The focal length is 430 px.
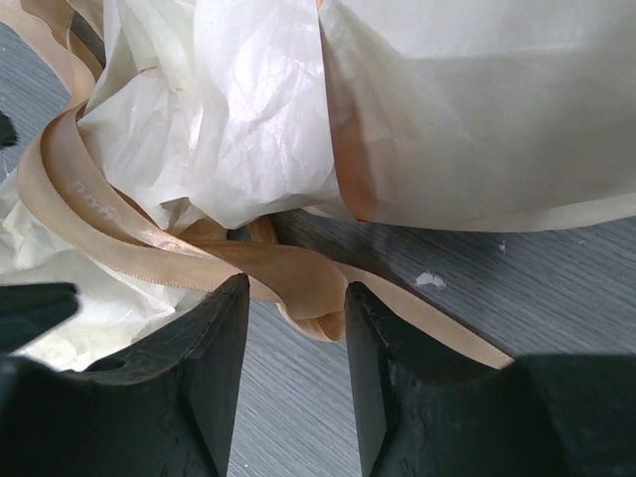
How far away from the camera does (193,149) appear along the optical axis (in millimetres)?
103

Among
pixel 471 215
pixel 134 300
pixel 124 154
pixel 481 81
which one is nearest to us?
pixel 481 81

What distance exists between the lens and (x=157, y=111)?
0.118 meters

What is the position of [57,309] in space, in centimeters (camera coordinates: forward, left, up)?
(11.2, 7.0, -1.9)

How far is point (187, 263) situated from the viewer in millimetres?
146

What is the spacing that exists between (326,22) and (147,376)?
67 millimetres

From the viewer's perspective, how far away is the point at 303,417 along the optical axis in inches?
7.55

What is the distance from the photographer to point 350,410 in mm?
180

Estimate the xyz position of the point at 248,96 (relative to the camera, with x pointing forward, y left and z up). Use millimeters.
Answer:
(86, 14, 28)

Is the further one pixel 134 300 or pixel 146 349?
pixel 134 300

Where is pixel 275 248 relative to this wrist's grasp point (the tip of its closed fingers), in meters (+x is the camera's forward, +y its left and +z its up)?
(0.000, 0.007, 0.014)

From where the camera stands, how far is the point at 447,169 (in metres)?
0.086

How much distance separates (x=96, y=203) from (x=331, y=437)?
13.4cm

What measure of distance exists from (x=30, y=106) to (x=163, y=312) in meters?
0.181

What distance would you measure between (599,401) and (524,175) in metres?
0.055

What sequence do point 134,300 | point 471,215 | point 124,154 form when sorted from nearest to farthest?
1. point 471,215
2. point 124,154
3. point 134,300

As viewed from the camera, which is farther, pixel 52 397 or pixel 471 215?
pixel 471 215

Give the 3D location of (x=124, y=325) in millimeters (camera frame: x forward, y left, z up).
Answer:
(173, 79, -36)

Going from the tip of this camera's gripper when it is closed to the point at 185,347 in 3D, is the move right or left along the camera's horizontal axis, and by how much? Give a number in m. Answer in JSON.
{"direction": "left", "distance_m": 0.018}

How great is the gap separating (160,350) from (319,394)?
0.384 ft

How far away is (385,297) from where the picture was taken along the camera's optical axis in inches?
6.25

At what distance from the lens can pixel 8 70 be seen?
0.261 meters

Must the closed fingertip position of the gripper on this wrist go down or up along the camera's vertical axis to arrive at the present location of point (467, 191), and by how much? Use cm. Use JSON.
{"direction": "up", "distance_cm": 2.7}

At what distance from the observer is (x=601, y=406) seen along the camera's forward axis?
0.109 ft

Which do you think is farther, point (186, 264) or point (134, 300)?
point (134, 300)

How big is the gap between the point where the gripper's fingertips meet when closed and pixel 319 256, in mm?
15

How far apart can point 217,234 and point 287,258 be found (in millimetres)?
27
